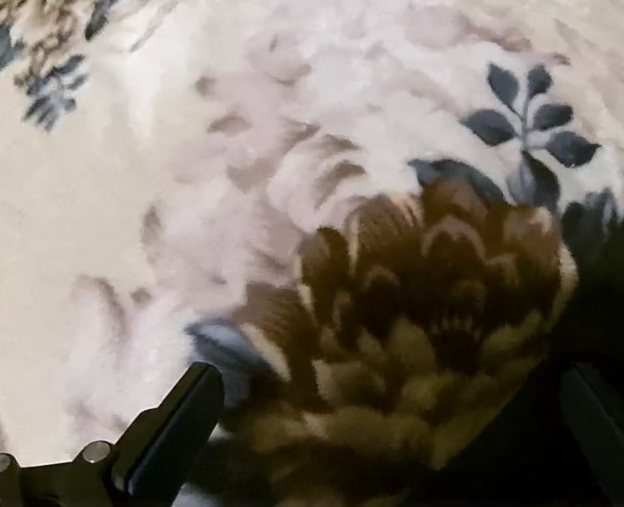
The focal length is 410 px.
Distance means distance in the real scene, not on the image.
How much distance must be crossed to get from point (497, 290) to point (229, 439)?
108 millimetres

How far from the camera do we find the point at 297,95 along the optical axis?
169mm

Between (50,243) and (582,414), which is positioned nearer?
(582,414)

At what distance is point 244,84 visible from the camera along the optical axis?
0.574ft

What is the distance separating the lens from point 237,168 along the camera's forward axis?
160 millimetres

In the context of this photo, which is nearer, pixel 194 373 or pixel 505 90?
pixel 194 373

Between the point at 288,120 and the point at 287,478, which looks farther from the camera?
the point at 288,120

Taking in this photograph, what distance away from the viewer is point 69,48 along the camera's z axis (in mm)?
215

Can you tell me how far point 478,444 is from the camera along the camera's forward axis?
0.114 meters

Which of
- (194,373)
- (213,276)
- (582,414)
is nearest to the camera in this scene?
(582,414)

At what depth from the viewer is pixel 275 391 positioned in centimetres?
13.1

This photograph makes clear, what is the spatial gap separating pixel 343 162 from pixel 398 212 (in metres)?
0.030

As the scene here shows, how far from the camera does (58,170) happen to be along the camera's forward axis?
17.7cm

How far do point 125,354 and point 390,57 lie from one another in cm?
17.1

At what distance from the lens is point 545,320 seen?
126 millimetres

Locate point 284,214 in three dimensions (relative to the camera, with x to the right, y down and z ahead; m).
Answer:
(-0.011, -0.014, 0.151)

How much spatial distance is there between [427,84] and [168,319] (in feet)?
0.478

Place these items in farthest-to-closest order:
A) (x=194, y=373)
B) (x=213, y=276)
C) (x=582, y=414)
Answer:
(x=213, y=276), (x=194, y=373), (x=582, y=414)

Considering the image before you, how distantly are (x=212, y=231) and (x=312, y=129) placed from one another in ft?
0.190

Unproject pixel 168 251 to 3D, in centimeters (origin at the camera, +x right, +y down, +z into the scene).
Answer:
(-5.7, -0.1, 15.2)

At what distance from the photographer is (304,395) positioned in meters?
0.129

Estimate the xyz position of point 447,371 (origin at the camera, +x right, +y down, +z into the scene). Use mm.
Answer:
(44, 40, 126)

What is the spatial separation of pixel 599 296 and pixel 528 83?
10.6cm
